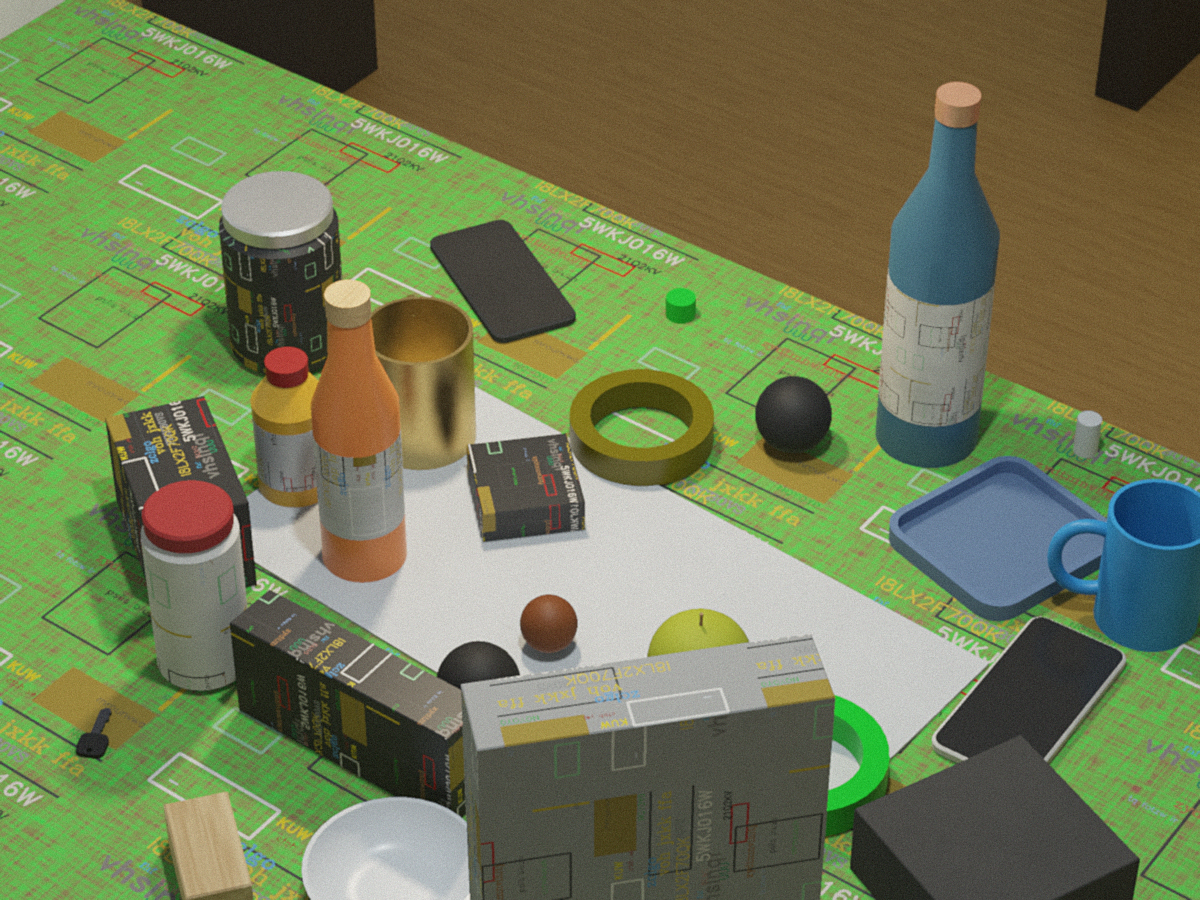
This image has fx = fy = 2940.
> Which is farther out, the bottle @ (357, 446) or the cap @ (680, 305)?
The cap.
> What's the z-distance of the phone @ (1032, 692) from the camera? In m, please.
1.97 m.
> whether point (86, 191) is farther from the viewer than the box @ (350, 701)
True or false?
True.
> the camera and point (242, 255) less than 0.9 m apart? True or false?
False.
